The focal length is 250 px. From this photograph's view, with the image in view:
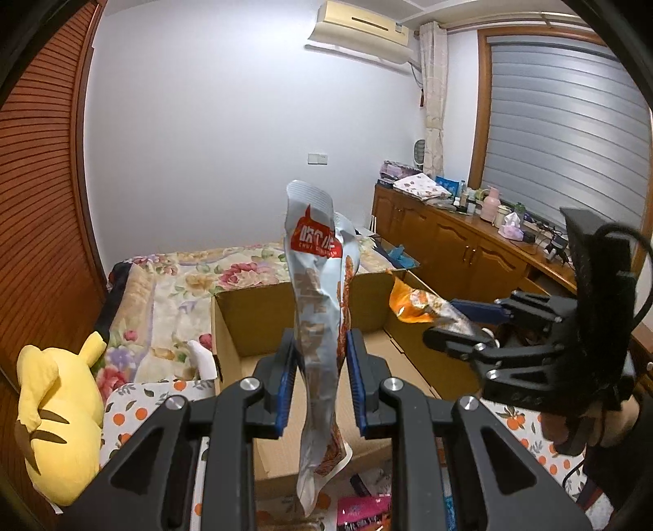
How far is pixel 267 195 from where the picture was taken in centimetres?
192.0

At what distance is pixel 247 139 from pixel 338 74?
36.67 inches

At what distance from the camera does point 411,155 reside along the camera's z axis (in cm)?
220.7

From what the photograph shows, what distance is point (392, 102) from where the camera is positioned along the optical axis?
73.33 inches

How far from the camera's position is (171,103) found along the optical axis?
124.0cm

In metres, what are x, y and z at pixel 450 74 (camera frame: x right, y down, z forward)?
(1.099, -1.719, 1.479)

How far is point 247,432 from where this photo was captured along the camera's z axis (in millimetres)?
61

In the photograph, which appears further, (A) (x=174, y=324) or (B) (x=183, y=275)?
(B) (x=183, y=275)

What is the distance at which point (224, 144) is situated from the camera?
158.2 centimetres

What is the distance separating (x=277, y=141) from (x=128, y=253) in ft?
5.04

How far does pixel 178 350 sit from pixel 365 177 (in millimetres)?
2043

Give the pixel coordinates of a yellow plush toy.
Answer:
(57, 413)

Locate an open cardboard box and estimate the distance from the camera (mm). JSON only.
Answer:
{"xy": [245, 323], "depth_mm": 338}

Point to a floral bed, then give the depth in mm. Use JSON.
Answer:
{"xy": [180, 278], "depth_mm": 995}

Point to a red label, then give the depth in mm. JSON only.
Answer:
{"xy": [314, 237], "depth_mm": 97}

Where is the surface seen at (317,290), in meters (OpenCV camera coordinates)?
(-0.003, 0.007, 0.096)

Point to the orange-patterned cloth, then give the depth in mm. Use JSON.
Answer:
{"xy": [135, 404], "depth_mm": 243}

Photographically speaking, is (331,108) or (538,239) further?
(331,108)

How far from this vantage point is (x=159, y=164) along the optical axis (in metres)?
1.44

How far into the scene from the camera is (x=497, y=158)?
1.43 meters

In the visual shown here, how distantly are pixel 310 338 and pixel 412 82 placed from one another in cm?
265.4

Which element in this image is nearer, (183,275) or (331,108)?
(183,275)
